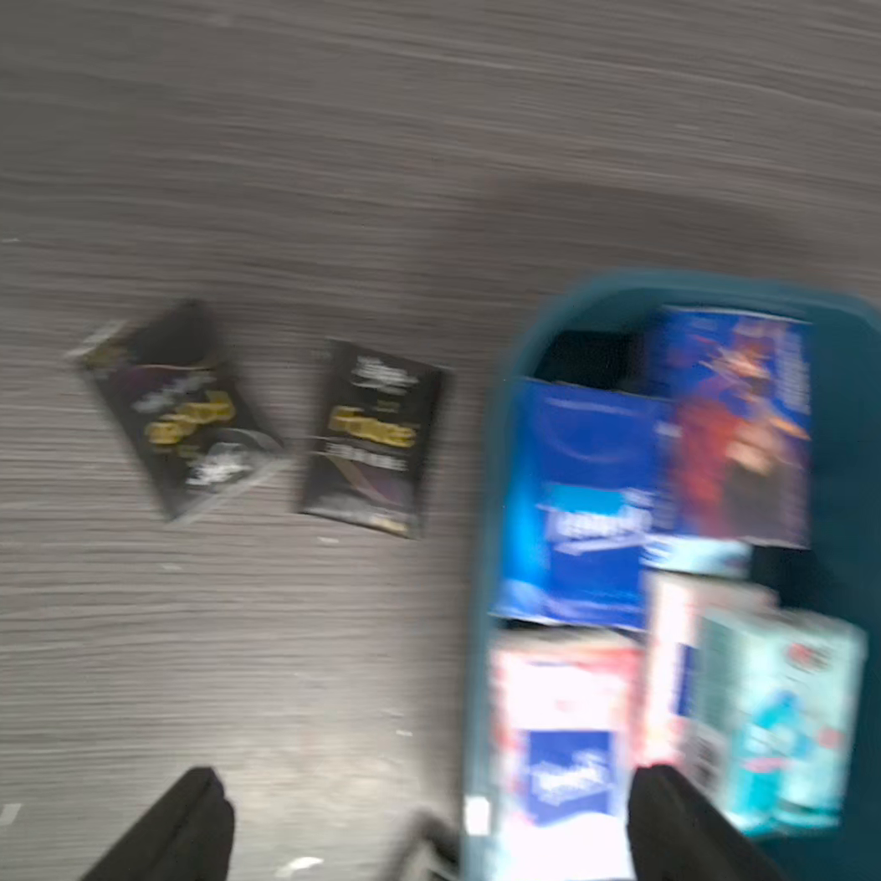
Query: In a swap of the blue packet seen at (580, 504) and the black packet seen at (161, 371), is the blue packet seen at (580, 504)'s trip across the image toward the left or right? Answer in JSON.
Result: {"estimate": "left"}
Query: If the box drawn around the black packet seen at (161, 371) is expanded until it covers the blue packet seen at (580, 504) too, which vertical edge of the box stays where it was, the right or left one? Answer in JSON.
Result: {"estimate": "left"}
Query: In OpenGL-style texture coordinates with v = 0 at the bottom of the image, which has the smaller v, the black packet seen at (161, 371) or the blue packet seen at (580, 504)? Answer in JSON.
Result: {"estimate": "the blue packet"}
